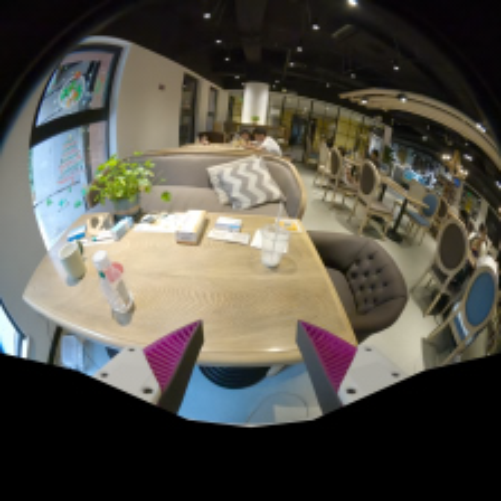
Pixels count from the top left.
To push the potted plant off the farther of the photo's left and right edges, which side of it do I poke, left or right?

Left.

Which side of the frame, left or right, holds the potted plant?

Left.

